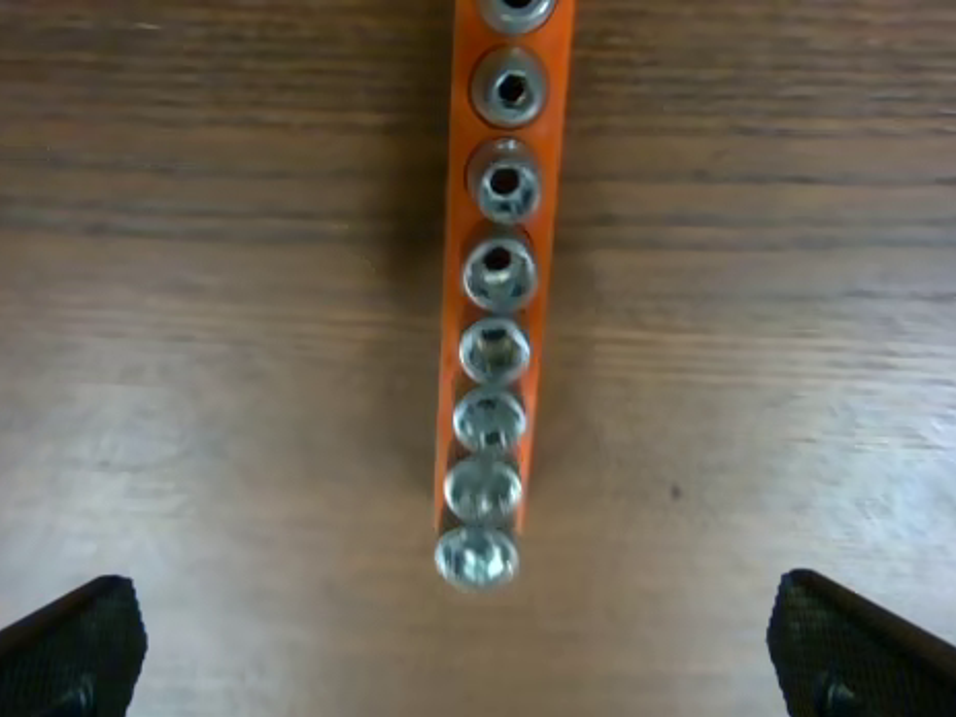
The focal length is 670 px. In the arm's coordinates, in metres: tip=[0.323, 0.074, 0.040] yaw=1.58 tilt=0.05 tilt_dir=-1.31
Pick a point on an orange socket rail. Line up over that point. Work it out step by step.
Orange socket rail: at (511, 31)
Spot straight below the gripper: (464, 494)
Error right in the image ~ 0.005 m
Error up in the image ~ 0.074 m
Image right, in the arm's axes = (cos(yaw), sin(yaw)) = (cos(1.58), sin(1.58)) = (-0.009, 1.000)
Image up, in the arm's axes = (-sin(yaw), cos(yaw)) = (-1.000, -0.009)
Move = error right * image right + error up * image up = 0.005 * (-0.009, 1.000) + 0.074 * (-1.000, -0.009) = (-0.074, 0.004) m
Target = tip + move = (0.323, 0.074) + (-0.074, 0.004) = (0.249, 0.078) m
Distance to move = sqrt((-0.074)**2 + 0.004**2) = 0.074 m
Lined up already (within 0.02 m)? 0.074 >= 0.02, so no
